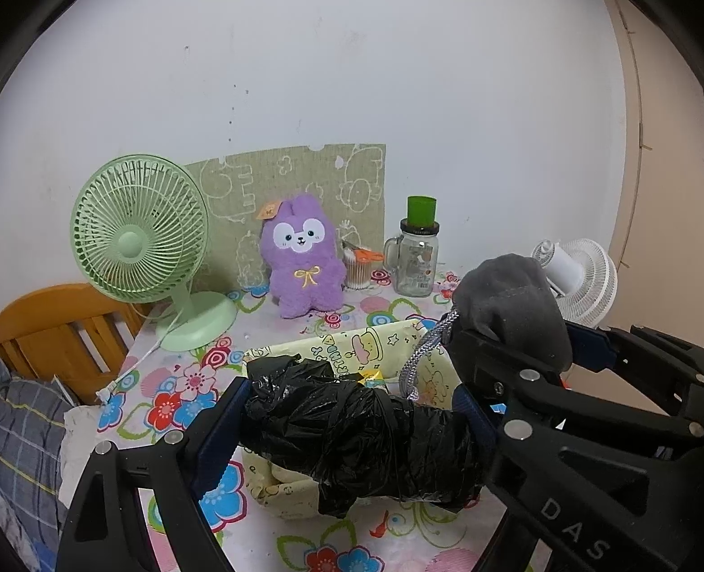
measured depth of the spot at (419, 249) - 48 cm
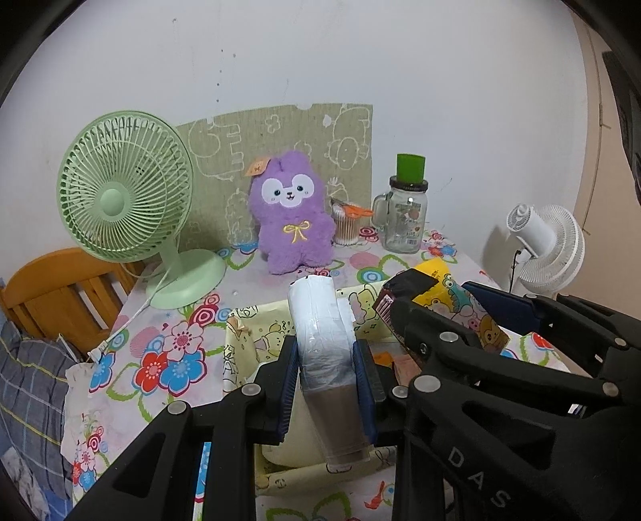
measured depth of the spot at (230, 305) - 37 cm
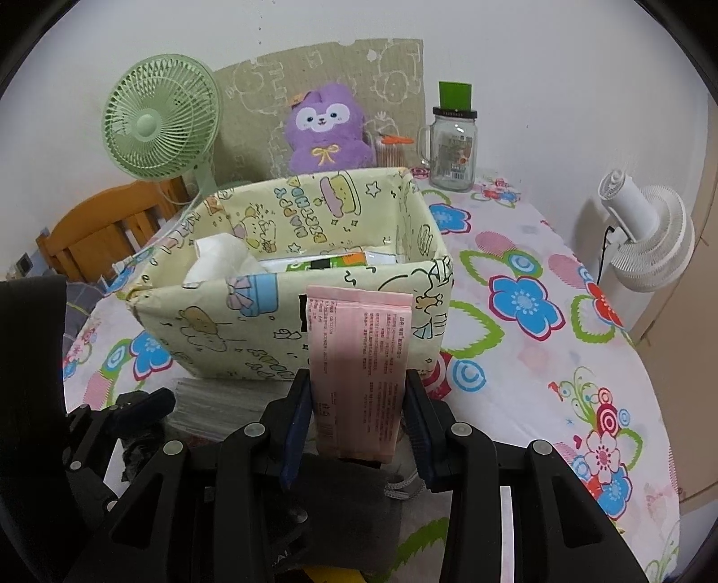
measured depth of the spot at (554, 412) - 15 cm
